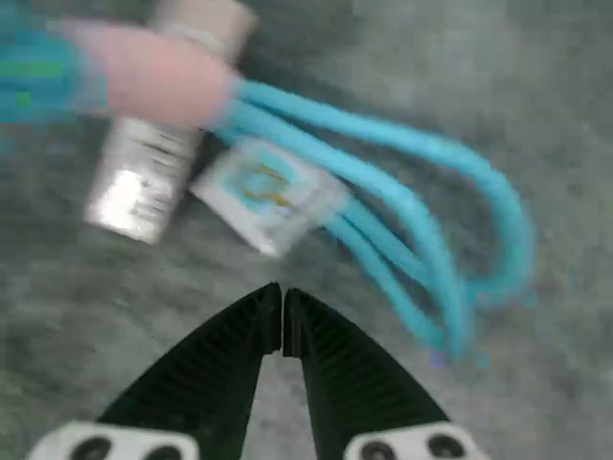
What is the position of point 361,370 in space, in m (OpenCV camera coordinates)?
(0.011, 0.032, 0.098)

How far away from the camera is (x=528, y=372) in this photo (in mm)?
141

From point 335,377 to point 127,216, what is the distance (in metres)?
0.072

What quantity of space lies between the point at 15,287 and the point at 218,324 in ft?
0.236

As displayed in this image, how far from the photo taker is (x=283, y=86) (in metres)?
0.115

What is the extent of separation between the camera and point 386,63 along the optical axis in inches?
4.49

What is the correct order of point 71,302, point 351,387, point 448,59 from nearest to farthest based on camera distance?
point 351,387
point 448,59
point 71,302

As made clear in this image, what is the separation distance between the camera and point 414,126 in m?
0.119

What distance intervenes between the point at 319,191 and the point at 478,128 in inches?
1.84

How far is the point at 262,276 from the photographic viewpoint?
13.3 cm

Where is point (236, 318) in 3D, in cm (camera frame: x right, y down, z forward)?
(-2.1, 2.3, 11.5)

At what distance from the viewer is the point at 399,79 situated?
0.378ft

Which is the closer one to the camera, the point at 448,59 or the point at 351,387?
the point at 351,387

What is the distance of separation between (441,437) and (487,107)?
0.084 m

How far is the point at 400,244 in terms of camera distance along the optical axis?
0.427 feet

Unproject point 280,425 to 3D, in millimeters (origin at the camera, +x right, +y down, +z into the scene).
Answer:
(-12, 67, 149)

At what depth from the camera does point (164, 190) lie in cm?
11.8

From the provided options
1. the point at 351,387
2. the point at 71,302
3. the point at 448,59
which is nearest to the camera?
the point at 351,387

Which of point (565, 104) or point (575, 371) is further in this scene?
point (575, 371)

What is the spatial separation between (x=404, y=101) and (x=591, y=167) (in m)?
0.057

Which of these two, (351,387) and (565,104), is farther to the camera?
(565,104)

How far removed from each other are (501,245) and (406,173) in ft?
0.121

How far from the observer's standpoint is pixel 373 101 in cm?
11.7
